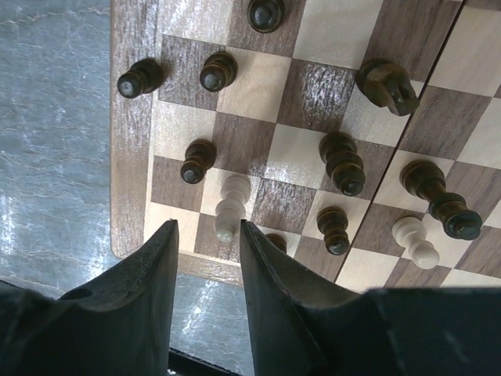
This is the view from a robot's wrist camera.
is the checkered wooden board seen at [469, 47] left of the jaws
[A] No [B] Yes
A
What is the depth value of the checkered wooden board seen at [469, 47]?
[A] 0.090 m [B] 0.136 m [C] 0.059 m [D] 0.205 m
B
